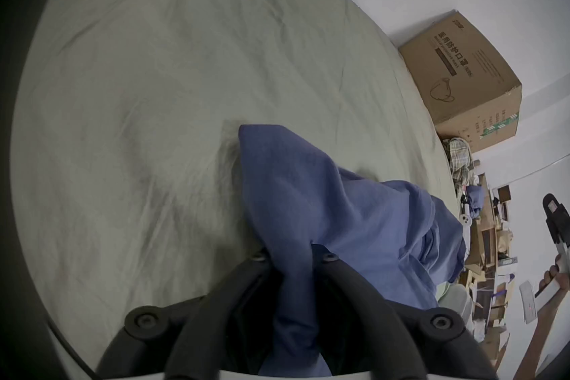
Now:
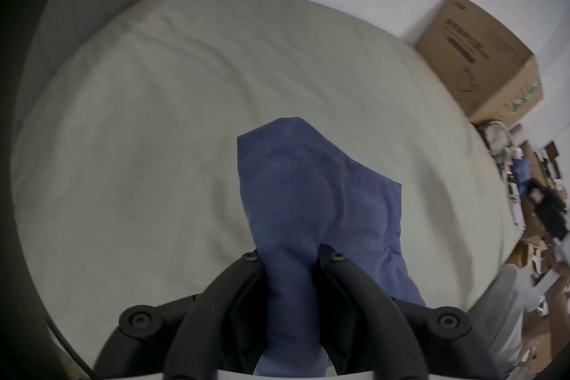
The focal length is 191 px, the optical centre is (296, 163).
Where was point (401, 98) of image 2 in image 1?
[371, 59]
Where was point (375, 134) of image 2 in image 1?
[328, 57]
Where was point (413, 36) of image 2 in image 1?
[400, 37]
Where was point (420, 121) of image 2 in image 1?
[387, 87]
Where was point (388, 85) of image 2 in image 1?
[359, 43]
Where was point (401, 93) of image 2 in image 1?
[372, 57]
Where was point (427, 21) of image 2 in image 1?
[420, 30]
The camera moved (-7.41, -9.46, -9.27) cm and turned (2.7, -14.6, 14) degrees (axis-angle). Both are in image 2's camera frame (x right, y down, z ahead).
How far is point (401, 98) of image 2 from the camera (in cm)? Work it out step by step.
Match in image 1: (371, 59)
Lens distortion: too large to triangulate
Depth: about 42.7 cm
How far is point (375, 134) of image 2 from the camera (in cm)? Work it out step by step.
Match in image 1: (328, 57)
Lens distortion: too large to triangulate
Depth: about 31.8 cm
